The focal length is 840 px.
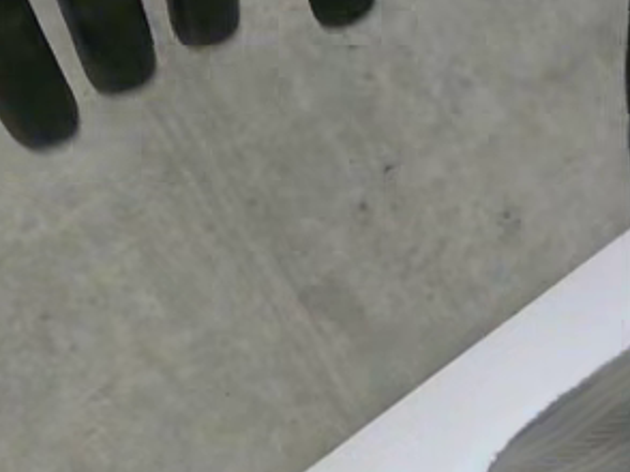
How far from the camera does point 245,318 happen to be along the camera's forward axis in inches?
26.10

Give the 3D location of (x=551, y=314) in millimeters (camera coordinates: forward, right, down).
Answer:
(679, 194, 64)

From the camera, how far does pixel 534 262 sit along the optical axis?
0.745m

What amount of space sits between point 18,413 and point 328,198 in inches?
11.35

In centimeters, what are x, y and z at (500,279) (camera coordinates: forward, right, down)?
(73.3, 16.3, 3.9)

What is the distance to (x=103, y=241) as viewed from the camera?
2.088 feet

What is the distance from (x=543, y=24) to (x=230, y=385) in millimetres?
428

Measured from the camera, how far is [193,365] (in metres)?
0.647

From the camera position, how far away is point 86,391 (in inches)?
24.47

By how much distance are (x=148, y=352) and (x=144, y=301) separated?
39 mm

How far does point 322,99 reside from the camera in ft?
2.294

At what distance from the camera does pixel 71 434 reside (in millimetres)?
616

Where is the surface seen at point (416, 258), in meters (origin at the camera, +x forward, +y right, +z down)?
(0.712, 0.087, 0.020)

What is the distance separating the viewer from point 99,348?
0.628 meters

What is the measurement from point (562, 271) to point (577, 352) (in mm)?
185

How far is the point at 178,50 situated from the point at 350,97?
0.143 m

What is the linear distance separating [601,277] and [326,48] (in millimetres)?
296

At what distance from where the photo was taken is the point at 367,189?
0.704 metres
